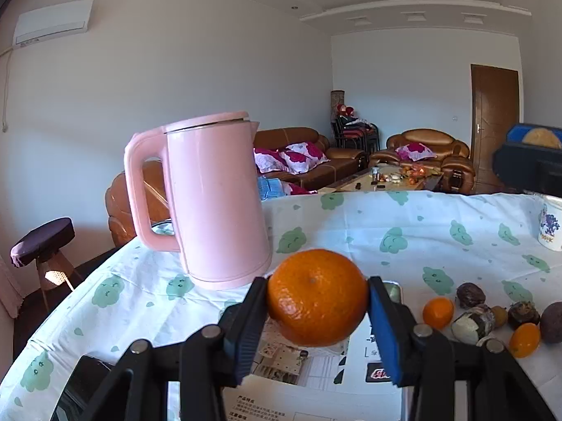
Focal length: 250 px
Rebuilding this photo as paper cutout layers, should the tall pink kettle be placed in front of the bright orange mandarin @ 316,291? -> no
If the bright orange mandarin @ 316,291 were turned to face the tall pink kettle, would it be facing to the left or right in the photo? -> left
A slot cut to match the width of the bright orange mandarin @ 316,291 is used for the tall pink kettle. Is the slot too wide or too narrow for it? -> too narrow
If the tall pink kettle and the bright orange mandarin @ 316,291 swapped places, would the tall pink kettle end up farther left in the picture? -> no
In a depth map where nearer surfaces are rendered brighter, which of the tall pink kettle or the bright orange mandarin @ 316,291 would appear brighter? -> the bright orange mandarin
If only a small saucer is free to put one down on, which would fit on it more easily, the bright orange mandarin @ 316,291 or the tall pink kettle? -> the bright orange mandarin
